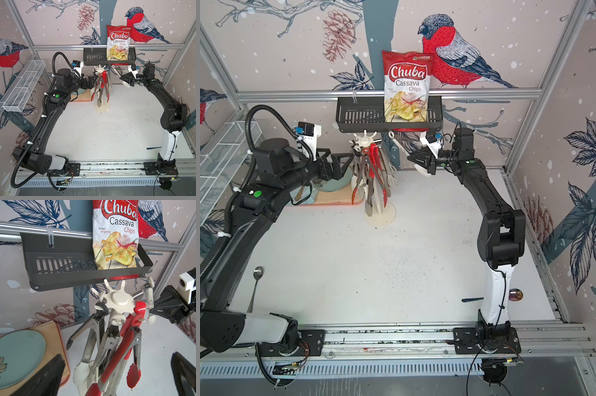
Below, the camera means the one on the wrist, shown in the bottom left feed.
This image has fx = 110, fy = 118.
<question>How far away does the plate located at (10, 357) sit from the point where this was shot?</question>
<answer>approx. 0.472 m</answer>
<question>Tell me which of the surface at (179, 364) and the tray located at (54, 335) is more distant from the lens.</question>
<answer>the tray located at (54, 335)</answer>
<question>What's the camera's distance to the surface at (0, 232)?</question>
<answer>approx. 0.286 m</answer>
